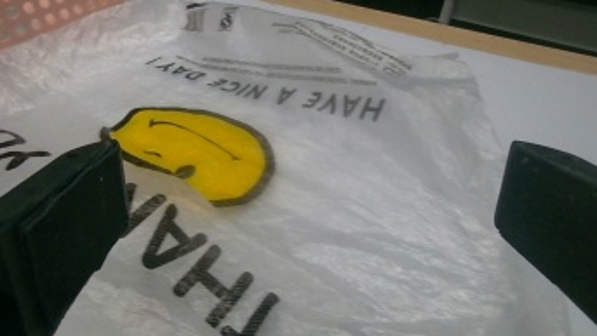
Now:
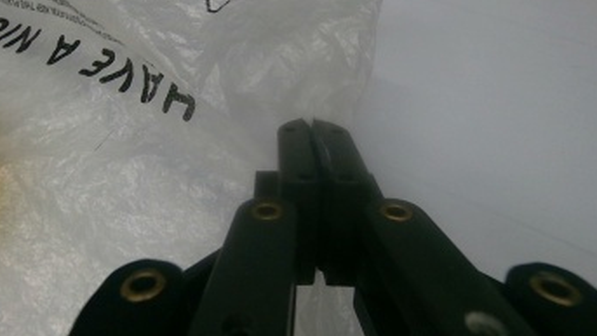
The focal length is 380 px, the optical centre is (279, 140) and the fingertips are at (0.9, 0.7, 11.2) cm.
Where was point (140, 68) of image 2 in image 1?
[341, 97]
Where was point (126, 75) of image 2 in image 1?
[331, 103]
